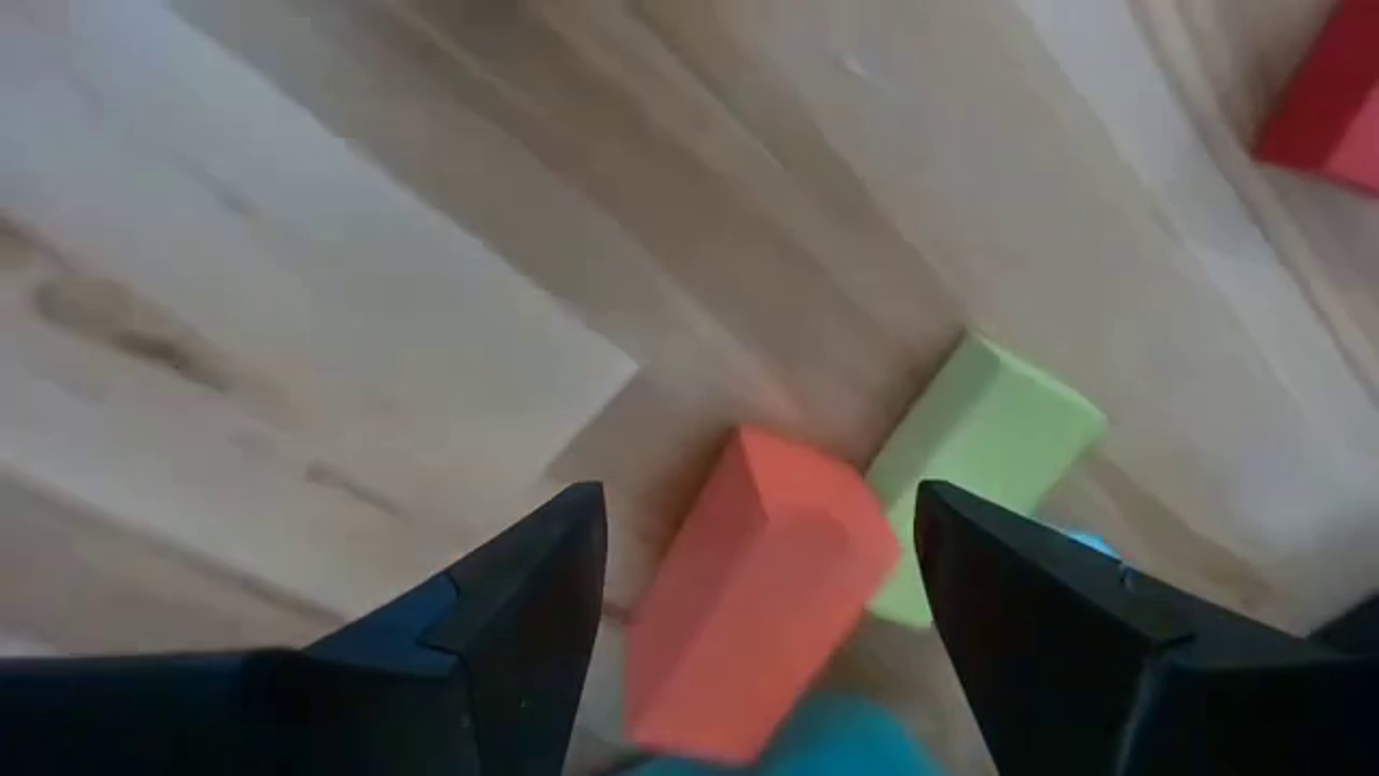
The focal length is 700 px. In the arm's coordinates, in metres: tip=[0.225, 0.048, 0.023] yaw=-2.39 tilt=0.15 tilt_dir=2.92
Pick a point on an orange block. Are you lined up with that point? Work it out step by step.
Orange block: pixel (753, 580)
Going straight down, the gripper lands at: (743, 396)
Gap right in the picture: about -0.001 m
Gap up in the picture: about -0.022 m
Picture right, in the arm's axes = (cos(yaw), sin(yaw)) = (cos(-2.39), sin(-2.39)) = (-0.731, -0.683)
Picture up, in the arm's axes = (-sin(yaw), cos(yaw)) = (0.683, -0.731)
Move = gap right * picture right + gap up * picture up = -0.001 * (-0.731, -0.683) + (-0.022) * (0.683, -0.731) = (-0.014, 0.017) m
Target = tip + move = (0.225, 0.048) + (-0.014, 0.017) = (0.211, 0.065) m
Distance to move = sqrt((-0.014)^2 + 0.017^2) = 0.022 m
Lined up (within 0.02 m)? 0.022 >= 0.02, so no
